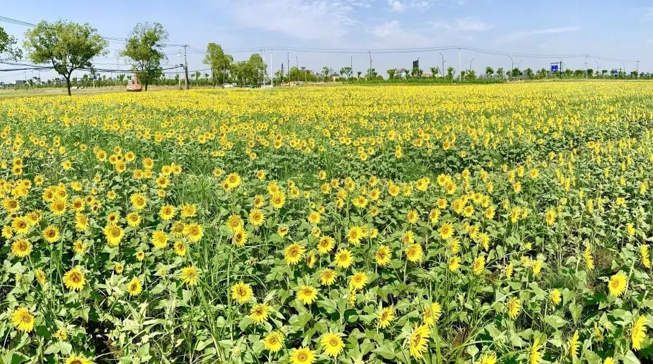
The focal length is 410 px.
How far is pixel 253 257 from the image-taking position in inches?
98.1

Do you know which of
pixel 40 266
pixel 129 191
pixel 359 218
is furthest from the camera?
pixel 129 191

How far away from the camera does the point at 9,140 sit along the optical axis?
5020mm

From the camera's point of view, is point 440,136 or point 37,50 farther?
point 37,50

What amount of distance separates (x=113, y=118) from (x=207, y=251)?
6954 millimetres

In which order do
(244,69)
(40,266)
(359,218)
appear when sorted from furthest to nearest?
(244,69)
(359,218)
(40,266)

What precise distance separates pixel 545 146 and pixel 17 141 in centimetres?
710

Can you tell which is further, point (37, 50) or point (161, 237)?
point (37, 50)

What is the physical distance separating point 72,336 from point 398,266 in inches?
62.4

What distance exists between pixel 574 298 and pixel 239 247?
179 centimetres

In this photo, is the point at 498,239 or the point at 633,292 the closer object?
the point at 633,292

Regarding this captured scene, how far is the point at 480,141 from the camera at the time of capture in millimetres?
6090

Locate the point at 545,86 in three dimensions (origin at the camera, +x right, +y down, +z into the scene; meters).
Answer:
(17.38, -7.60, 32.78)

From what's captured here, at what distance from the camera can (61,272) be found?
92.7 inches

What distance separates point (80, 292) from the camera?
6.76 ft

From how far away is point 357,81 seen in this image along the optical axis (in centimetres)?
5872

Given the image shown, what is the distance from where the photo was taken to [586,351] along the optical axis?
5.26 ft

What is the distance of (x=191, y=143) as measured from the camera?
5879 millimetres

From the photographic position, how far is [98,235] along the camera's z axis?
8.94 ft

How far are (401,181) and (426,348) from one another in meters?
3.05

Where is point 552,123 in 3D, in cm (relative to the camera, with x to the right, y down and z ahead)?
(415, -108, 758)

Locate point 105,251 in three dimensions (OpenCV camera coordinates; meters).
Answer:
(-1.35, 0.43, 2.52)

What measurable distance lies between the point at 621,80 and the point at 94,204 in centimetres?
6844
